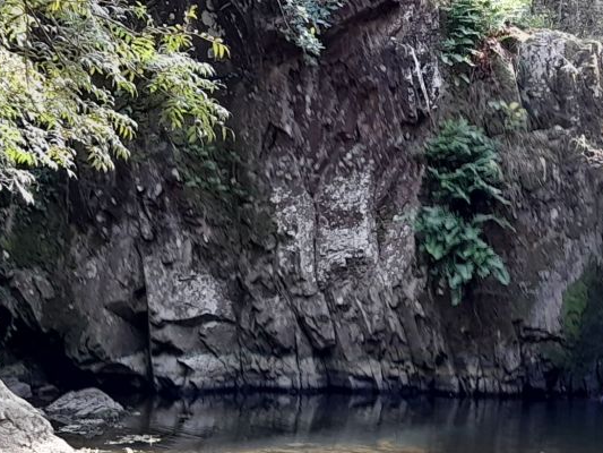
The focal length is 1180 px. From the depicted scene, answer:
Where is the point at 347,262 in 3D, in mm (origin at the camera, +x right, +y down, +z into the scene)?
(630, 465, 15584)

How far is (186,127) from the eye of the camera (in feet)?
51.6

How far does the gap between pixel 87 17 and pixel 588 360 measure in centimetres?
823

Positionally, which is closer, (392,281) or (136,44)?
(136,44)

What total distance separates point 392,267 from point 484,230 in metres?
1.30

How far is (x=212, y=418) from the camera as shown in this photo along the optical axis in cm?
1343

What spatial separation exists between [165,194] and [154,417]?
3577mm

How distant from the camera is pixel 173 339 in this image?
15900 millimetres

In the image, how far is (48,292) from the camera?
15908 mm

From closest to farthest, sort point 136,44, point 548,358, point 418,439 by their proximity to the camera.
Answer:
point 136,44, point 418,439, point 548,358

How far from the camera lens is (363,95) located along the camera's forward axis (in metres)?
15.9

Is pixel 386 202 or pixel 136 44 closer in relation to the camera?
pixel 136 44

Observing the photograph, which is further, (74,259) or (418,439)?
(74,259)

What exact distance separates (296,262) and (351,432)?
4.12 m

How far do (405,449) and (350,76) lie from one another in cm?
659

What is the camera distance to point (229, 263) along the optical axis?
16.0m

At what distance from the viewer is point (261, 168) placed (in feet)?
52.7

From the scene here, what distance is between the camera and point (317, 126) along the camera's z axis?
16.0 m

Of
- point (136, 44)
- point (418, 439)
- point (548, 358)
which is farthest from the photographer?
point (548, 358)

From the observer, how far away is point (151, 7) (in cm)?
1526

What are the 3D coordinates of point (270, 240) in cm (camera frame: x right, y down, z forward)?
(-36, 19, 1591)

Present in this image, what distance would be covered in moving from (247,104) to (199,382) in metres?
3.68

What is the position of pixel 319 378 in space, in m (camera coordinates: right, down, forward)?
(0.27, 2.02, 15.93)
